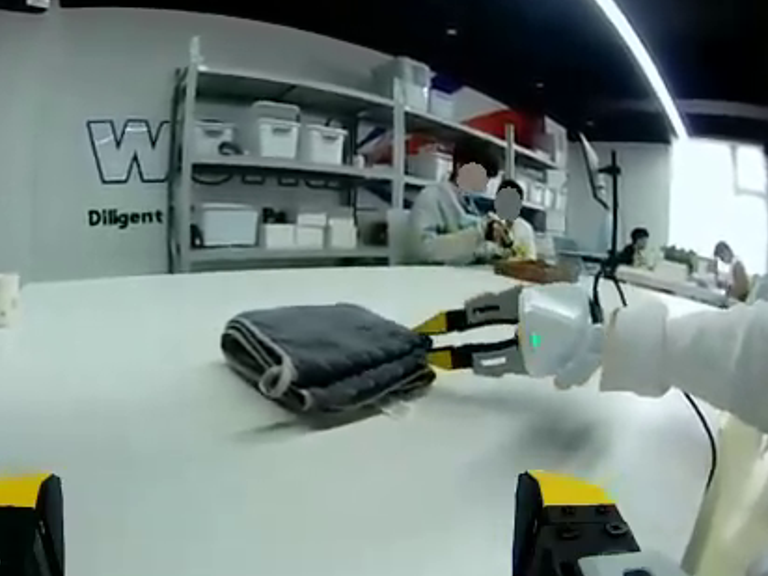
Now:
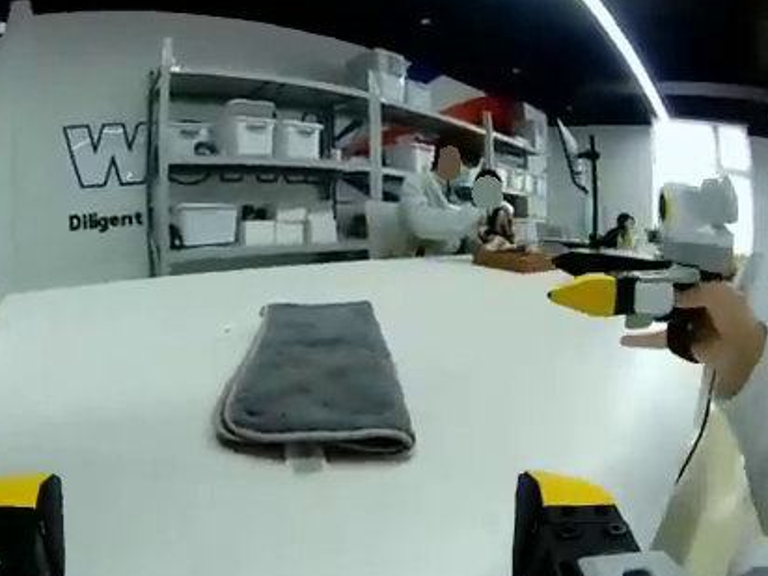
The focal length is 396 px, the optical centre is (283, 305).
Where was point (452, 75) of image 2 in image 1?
[475, 87]
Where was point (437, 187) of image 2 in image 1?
[454, 197]
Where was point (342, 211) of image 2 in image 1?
[362, 218]
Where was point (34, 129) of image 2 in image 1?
[57, 122]
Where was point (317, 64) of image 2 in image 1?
[343, 70]
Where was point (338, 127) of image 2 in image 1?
[361, 134]
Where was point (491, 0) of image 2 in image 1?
[516, 12]
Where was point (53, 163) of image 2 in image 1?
[75, 156]
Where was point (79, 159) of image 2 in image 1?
[101, 154]
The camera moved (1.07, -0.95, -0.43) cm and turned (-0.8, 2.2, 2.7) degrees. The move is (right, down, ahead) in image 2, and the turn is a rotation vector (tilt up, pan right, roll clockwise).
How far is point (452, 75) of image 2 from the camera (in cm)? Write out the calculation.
In image 1: (475, 87)
Lens distortion: too large to triangulate
Depth by eye ≈ 372.0 cm
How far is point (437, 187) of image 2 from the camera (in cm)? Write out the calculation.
In image 1: (454, 197)
Lens distortion: too large to triangulate
Depth by eye ≈ 169.4 cm
